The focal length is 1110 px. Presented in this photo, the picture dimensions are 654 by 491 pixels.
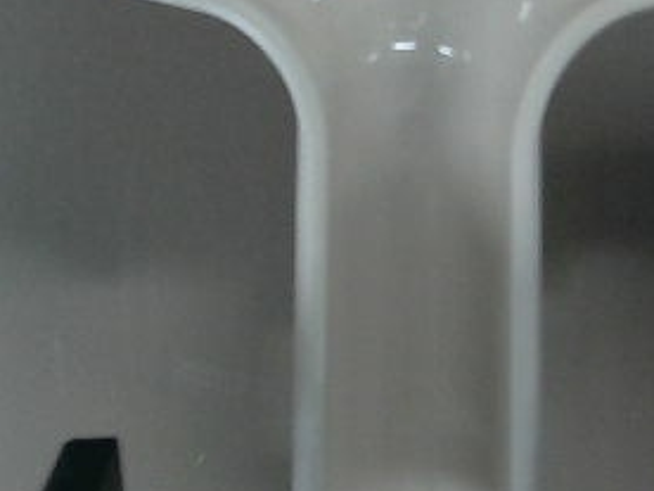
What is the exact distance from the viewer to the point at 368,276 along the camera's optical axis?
18.0cm

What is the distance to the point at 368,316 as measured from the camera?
18.0cm

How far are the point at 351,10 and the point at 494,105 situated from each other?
0.027 m

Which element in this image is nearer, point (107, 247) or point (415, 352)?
point (415, 352)

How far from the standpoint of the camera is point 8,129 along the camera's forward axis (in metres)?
0.213

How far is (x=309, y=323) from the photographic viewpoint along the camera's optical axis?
0.584 ft

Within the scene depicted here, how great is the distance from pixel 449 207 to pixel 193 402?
76mm

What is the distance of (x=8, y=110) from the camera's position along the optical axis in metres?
0.212

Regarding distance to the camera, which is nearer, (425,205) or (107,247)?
(425,205)

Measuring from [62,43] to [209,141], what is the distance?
0.033m

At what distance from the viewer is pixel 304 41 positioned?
0.569ft

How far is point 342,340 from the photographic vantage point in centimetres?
17.9

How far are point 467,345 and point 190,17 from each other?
8.0 cm

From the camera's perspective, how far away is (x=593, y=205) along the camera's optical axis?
21.0 cm

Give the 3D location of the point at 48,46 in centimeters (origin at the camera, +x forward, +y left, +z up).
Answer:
(20.8, 5.3, 3.8)

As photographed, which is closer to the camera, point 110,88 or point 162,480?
point 110,88

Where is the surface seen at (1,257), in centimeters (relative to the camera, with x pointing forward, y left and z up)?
(22.1, 6.5, -0.2)

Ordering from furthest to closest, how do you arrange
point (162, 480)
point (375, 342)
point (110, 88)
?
point (162, 480) > point (110, 88) > point (375, 342)

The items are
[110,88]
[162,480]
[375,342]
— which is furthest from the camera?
[162,480]

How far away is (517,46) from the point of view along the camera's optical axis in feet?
0.571

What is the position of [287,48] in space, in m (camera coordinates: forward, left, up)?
(0.172, 0.006, 0.031)

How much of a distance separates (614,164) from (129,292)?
0.097 meters

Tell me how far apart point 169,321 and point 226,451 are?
3.0 centimetres
